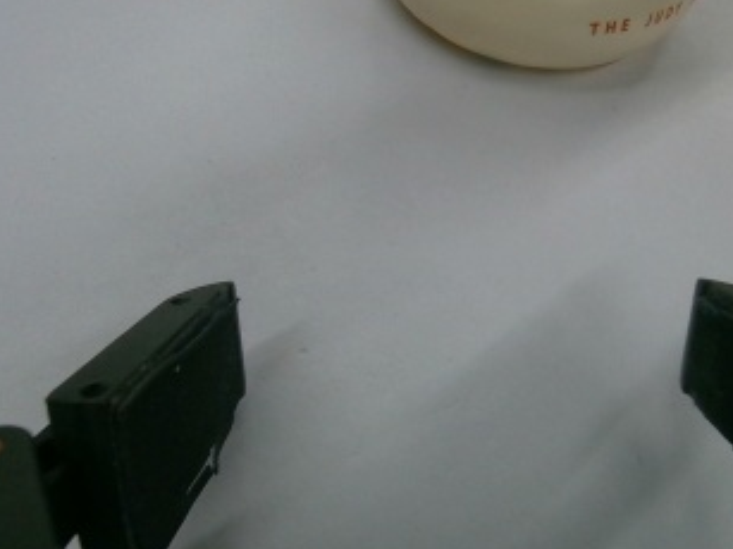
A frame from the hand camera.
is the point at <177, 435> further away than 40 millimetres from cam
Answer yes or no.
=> yes
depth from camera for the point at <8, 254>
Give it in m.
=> 0.126
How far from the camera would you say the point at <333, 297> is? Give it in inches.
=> 4.7
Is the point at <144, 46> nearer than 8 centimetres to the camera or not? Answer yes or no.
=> no
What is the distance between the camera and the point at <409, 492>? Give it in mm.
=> 99
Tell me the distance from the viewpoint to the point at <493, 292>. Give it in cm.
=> 12.0
